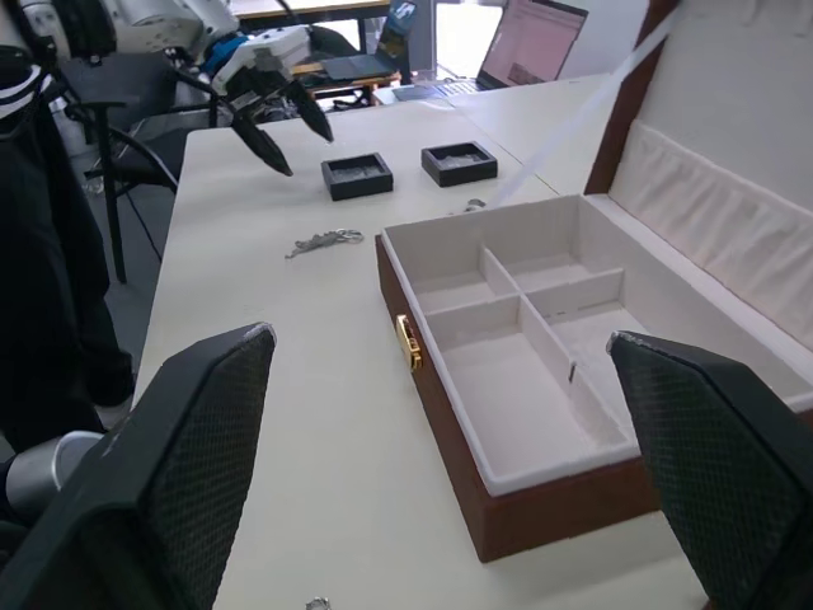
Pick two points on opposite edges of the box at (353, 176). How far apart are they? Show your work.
Actual span ≈ 7.2 cm
Opposite edges: (325, 182), (389, 170)
Apparent span = √((389 - 325)² + (182 - 170)²) = 65 px
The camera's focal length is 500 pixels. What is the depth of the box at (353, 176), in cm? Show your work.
Depth = focal length · actual span / apparent span = 500 · 7.2 / 65 = 55.4 cm
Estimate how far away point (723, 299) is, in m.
0.283
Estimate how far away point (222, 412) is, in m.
0.073
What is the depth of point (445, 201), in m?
0.515
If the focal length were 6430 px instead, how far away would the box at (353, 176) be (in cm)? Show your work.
Depth = focal length · actual span / apparent span = 6430 · 7.2 / 65 = 712.2 cm
